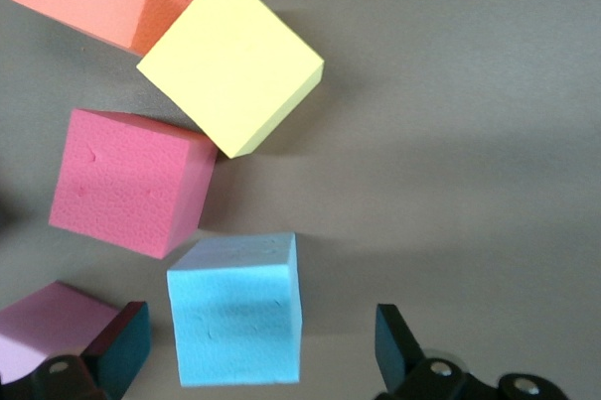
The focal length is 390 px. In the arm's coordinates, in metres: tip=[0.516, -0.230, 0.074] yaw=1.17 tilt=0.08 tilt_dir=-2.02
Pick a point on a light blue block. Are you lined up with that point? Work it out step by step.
Light blue block: pixel (235, 310)
Going straight down, the gripper lands at: (267, 309)
Error right in the picture ≈ -0.016 m
Error up in the picture ≈ -0.001 m
Picture right, in the arm's axes = (cos(yaw), sin(yaw)) = (cos(1.17), sin(1.17)) = (0.390, 0.921)
Picture up, in the arm's axes = (-sin(yaw), cos(yaw)) = (-0.921, 0.390)
Move = error right × picture right + error up × picture up = -0.016 × (0.390, 0.921) + (-0.001) × (-0.921, 0.390) = (-0.005, -0.015) m
New position = tip + move = (0.516, -0.230) + (-0.005, -0.015) = (0.511, -0.245) m
Distance to move = √((-0.005)² + (-0.015)²) = 0.016 m
Lined up (within 0.02 m)? 0.016 < 0.02, so yes
